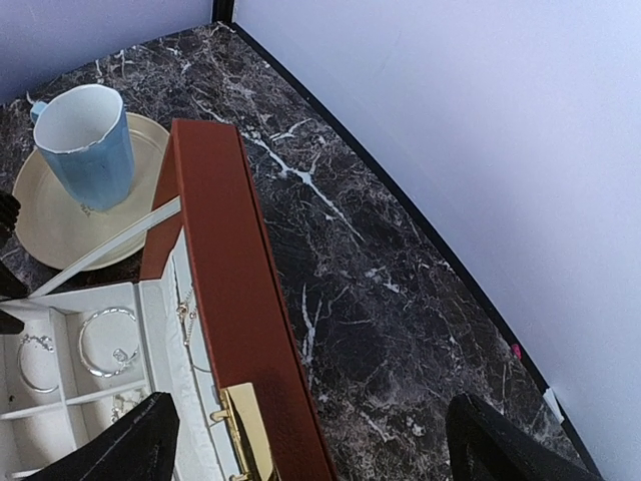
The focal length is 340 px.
### If this photo were placed immediately to the right of another photo, would the blue mug be closer to the join than to this photo's outer edge?
(a) no (b) yes
(b) yes

### A crop window starts centred on the image; to bring it closer to the blue mug, should it slide left or right?
(a) left (b) right
(a) left

